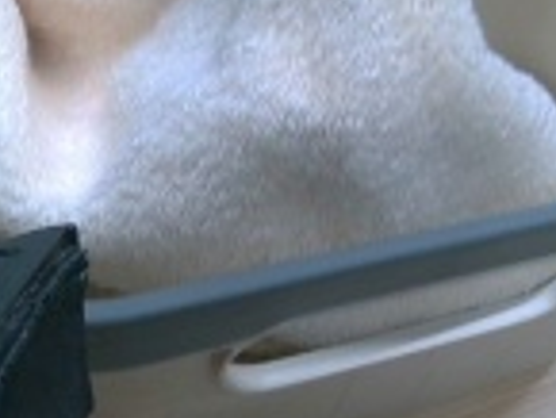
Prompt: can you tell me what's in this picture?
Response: it's a close-up of a fuzzy, pale towel-like cloth in a plastic bin with a grey rim and a handle slot, with a dark gripper part at the lower left.

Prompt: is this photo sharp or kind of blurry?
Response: it's pretty blurry, with soft edges and little fine detail.

Prompt: Less than 80mm between the lens and point x=97, y=86?
Response: No.

Prompt: Give the depth of the crumpled white towel at pixel x=251, y=21 relative to the camera. A rough figure will do.
Response: 151mm.

Prompt: What is the depth value of point x=70, y=316? A rough figure will do.
Response: 94mm.

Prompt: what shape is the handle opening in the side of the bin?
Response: it's a long, narrow slot with a rounded end.

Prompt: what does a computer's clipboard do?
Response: it temporarily holds whatever you copy or cut so you can paste it somewhere else.

